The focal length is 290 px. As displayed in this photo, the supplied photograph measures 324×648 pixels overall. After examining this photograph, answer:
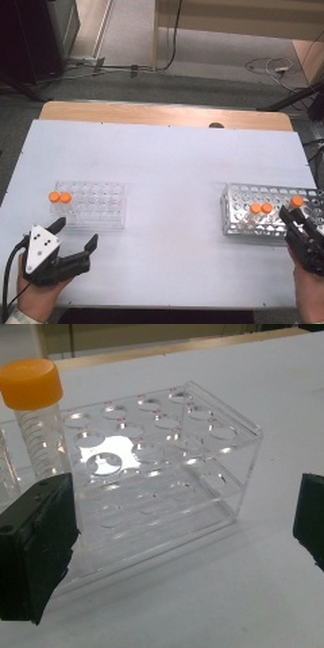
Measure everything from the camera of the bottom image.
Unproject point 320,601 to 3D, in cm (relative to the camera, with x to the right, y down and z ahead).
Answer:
(9.2, 6.7, 17.1)

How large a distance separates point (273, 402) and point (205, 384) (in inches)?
3.54

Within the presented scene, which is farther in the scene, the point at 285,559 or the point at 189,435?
the point at 285,559

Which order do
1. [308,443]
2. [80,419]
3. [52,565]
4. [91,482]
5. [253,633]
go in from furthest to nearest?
[308,443], [80,419], [253,633], [91,482], [52,565]

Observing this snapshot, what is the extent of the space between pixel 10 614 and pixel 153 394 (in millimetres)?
167

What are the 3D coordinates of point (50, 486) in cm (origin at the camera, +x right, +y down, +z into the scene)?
(-3.1, 0.0, 8.2)

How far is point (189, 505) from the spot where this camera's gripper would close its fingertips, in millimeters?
76

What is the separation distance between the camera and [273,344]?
0.517 metres

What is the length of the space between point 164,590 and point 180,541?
3.7 cm

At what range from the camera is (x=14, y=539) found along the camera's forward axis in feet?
0.197

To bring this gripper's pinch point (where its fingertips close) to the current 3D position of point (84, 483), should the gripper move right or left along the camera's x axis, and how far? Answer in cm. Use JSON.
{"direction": "left", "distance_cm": 4.3}

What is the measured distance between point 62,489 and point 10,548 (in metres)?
0.026

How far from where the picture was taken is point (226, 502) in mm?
224

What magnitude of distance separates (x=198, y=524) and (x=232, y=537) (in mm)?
25

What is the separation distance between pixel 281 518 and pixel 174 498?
90 mm

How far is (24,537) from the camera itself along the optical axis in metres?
0.063

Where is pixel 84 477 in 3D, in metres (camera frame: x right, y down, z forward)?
(-0.037, -0.004, 0.138)

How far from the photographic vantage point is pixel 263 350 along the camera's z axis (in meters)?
0.496

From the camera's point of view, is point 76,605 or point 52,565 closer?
point 52,565

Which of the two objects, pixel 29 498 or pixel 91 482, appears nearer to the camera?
pixel 29 498

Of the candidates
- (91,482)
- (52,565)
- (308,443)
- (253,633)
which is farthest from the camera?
(308,443)

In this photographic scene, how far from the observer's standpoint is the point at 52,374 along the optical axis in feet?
0.330

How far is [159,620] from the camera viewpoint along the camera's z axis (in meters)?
0.159

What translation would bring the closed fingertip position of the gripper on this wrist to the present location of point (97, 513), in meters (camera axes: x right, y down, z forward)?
(-0.041, 0.013, 0.042)

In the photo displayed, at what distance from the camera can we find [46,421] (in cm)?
10.8

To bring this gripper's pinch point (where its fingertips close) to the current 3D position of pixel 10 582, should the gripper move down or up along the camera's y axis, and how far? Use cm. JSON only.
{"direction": "down", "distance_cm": 1.9}

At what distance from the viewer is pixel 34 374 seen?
0.098 m
